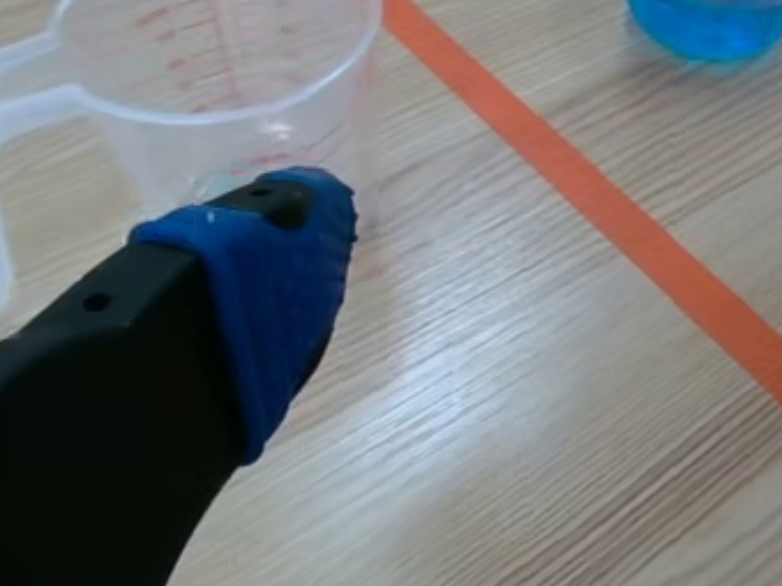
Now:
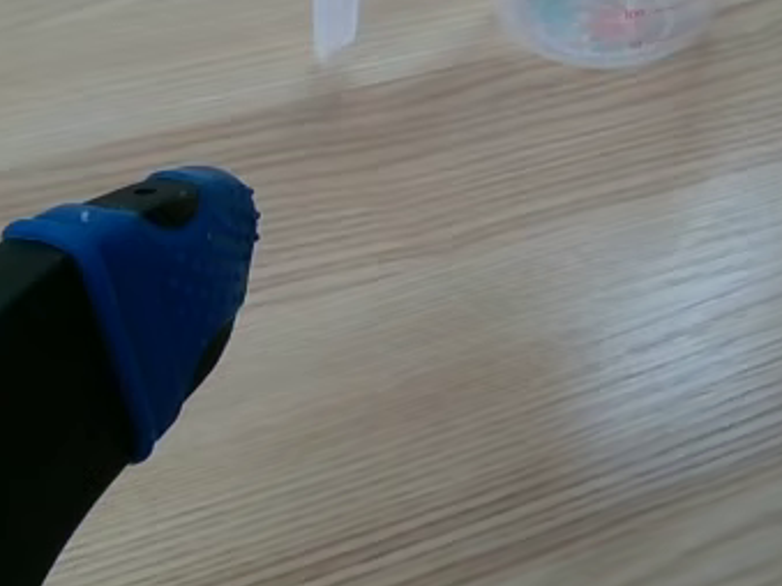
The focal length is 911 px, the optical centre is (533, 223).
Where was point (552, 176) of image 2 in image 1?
hidden
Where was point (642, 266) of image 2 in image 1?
[339, 495]
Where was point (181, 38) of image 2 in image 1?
out of view
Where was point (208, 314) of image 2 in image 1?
on the gripper
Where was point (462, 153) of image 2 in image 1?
hidden
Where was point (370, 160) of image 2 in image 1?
hidden
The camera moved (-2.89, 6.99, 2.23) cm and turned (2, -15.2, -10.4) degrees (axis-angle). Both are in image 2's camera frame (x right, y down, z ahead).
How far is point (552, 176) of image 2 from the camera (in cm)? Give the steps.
Same point in image 1: hidden, so can't triangulate
Depth by eye ≈ 26.4 cm
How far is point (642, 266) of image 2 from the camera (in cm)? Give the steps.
Same point in image 1: (339, 495)
Lens distortion: small
Without the rotation = (339, 495) rotated by (-2, 15.2, 10.4) degrees = (534, 505)
Shift in y = 505 - 266 = 239 px
Pixels from centre = 505 - 223 = 282 px
Depth = (focal length · move down - pixels from centre · move ahead) / shift = (911 · 6.99 - 282 · 2.23) / 239 = (6367.89 - 628.86) / 239 = 5739.03 / 239 = 24.0 cm
